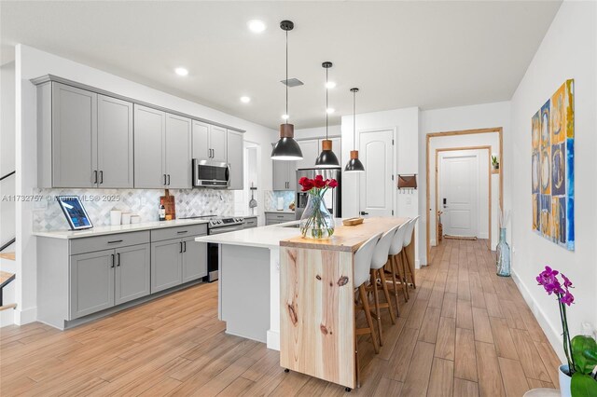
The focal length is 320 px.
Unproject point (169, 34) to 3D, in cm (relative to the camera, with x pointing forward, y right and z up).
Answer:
(289, -117, 148)

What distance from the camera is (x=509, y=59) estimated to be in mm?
3459

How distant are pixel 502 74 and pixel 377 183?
8.10 ft

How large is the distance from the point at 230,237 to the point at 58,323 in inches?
74.7

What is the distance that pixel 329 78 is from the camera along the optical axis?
3.97 m

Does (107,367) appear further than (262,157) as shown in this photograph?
No

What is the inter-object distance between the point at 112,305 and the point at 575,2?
4654 millimetres

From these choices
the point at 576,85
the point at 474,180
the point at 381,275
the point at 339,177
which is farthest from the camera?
the point at 474,180

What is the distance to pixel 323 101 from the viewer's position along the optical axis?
4934 millimetres

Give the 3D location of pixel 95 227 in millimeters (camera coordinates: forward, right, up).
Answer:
(3607, -2292, -332)

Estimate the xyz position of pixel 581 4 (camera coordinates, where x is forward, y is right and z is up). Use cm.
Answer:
(204, 181, 124)

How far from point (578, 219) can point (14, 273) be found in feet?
16.9

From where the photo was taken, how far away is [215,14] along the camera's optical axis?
2572 mm

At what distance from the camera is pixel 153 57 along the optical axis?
3.36 metres

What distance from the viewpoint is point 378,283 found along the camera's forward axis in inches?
155

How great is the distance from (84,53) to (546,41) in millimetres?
4453

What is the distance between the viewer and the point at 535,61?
10.8ft

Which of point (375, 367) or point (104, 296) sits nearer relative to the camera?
point (375, 367)

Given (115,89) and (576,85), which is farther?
(115,89)

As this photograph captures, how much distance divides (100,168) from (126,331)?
178cm

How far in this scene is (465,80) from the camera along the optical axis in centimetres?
410

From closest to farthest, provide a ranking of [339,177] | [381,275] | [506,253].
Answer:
[381,275], [506,253], [339,177]

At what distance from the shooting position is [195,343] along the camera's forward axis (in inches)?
106
